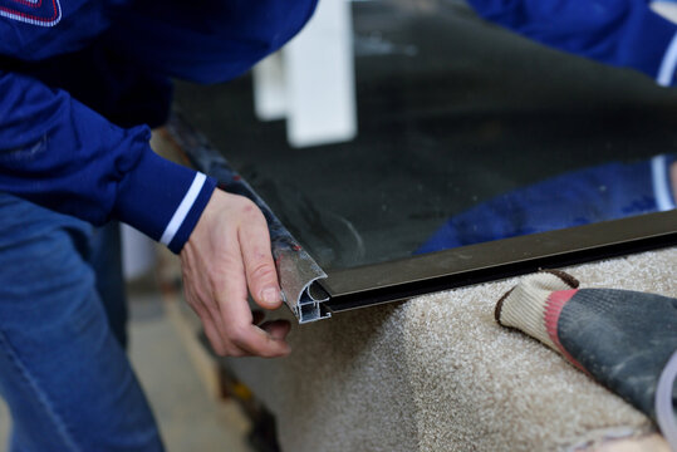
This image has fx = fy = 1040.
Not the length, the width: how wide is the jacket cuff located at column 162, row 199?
about 6.8 centimeters
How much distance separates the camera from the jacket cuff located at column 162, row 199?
about 82.8 centimeters
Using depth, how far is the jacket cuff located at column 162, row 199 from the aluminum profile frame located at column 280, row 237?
about 9.9 centimeters
